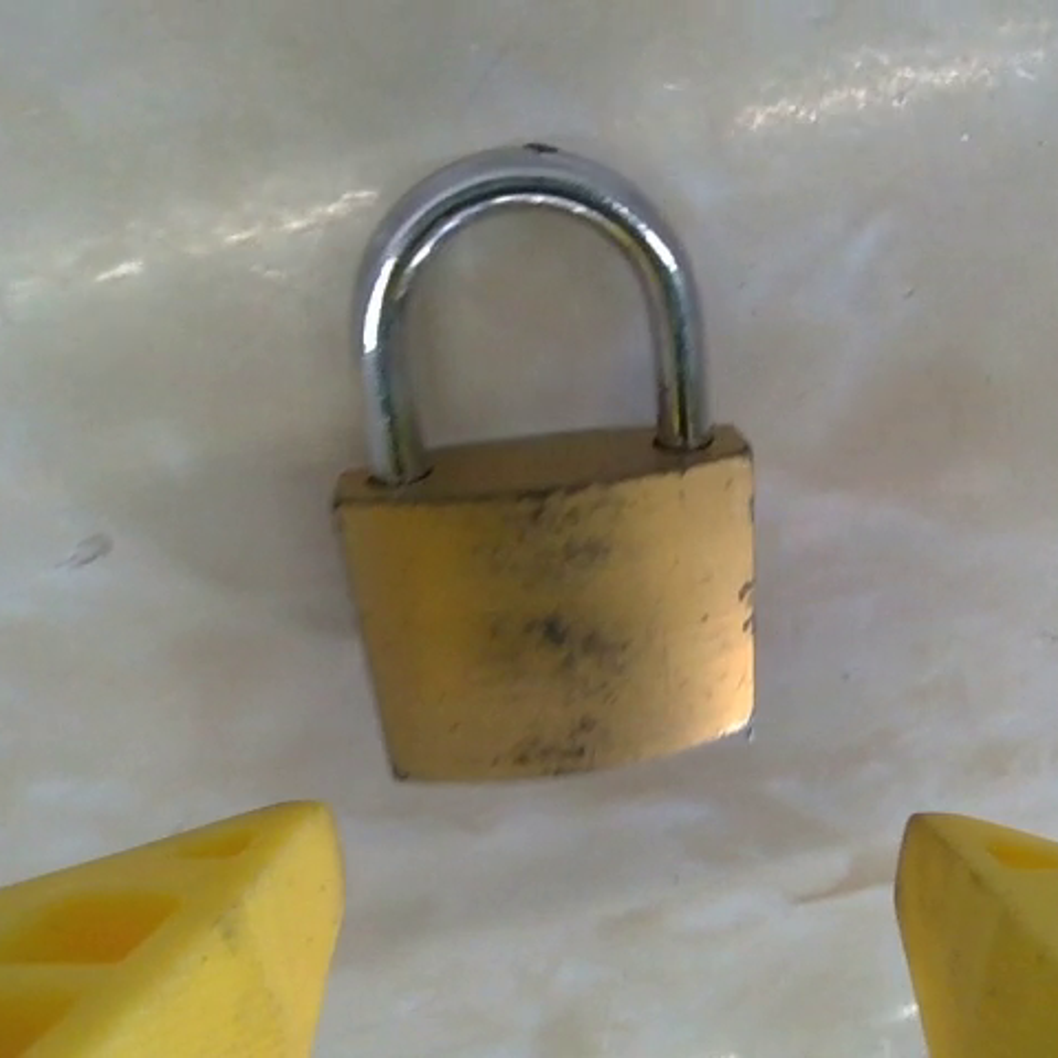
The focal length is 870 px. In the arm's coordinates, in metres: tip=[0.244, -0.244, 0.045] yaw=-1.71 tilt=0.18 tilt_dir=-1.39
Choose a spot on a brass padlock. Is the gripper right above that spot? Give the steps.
Brass padlock: pixel (552, 618)
Spot straight below the gripper: (600, 770)
Gap right in the picture ≈ -0.005 m
Gap up in the picture ≈ 0.022 m
Picture right, in the arm's axes = (cos(yaw), sin(yaw)) = (cos(-1.71), sin(-1.71)) = (-0.139, -0.990)
Picture up, in the arm's axes = (-sin(yaw), cos(yaw)) = (0.990, -0.139)
Move = gap right × picture right + gap up × picture up = -0.005 × (-0.139, -0.990) + 0.022 × (0.990, -0.139) = (0.022, 0.002) m
Goal = tip + move = (0.244, -0.244) + (0.022, 0.002) = (0.266, -0.242) m
Length of the move = √(0.022² + 0.002²) = 0.022 m
Lined up (within 0.02 m)? 0.022 ≥ 0.02, so no
